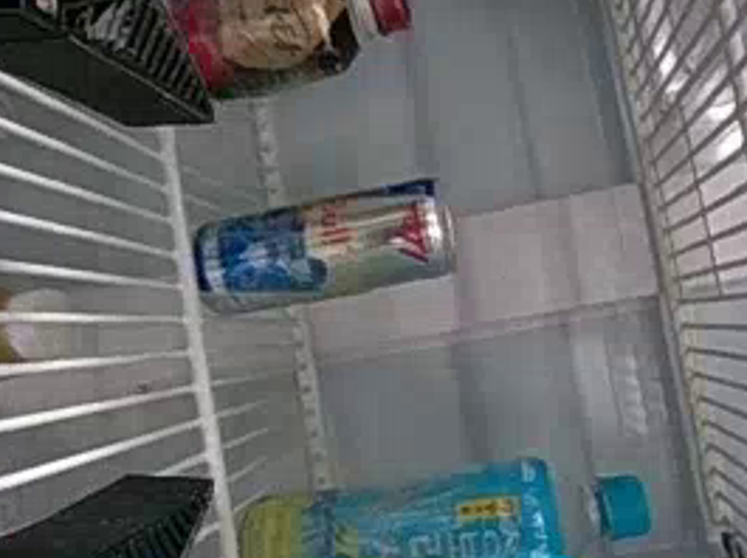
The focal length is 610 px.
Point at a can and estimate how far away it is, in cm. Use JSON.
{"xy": [319, 243], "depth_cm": 30.3}
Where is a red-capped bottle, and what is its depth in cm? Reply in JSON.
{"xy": [280, 23], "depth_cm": 32.5}
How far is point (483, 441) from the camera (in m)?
0.48
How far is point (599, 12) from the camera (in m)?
0.47
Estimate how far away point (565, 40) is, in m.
0.48
